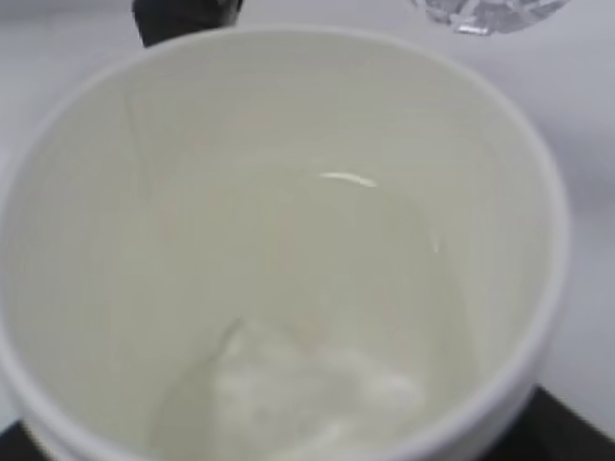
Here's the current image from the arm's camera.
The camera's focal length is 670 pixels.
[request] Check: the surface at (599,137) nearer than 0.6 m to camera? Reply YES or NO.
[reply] YES
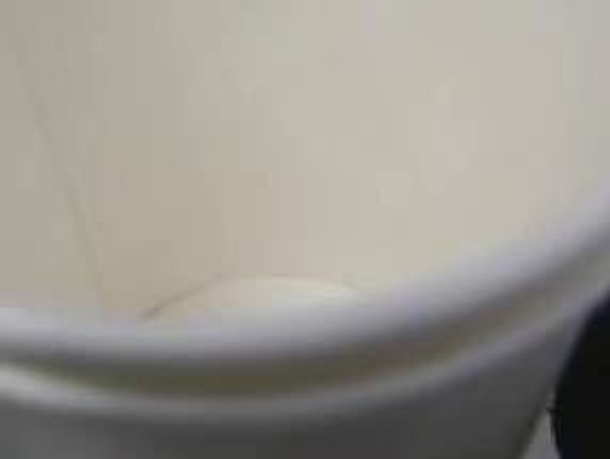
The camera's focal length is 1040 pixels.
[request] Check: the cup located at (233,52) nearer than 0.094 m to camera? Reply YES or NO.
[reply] NO
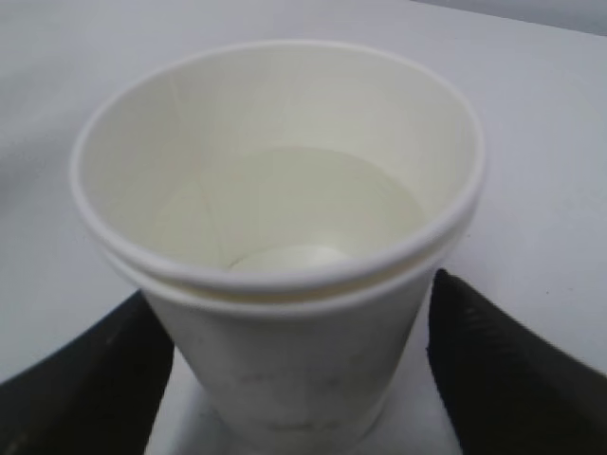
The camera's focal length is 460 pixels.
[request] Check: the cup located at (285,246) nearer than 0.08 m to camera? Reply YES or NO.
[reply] NO
